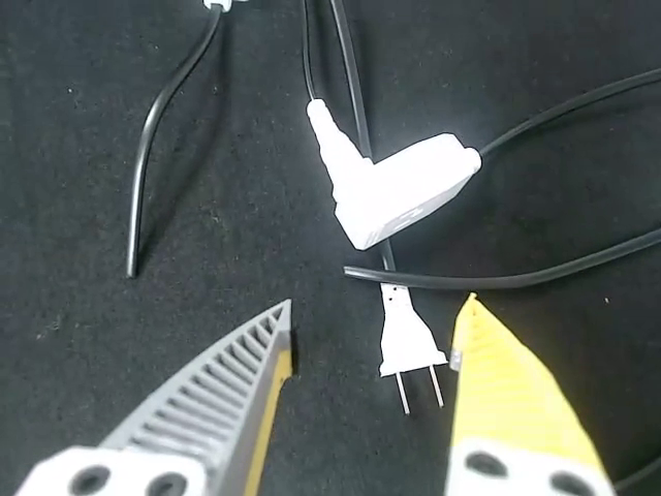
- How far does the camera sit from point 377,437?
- 18.0 centimetres
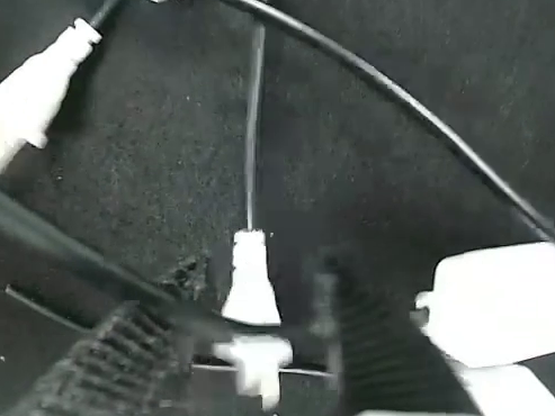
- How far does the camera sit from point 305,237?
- 17.1 centimetres
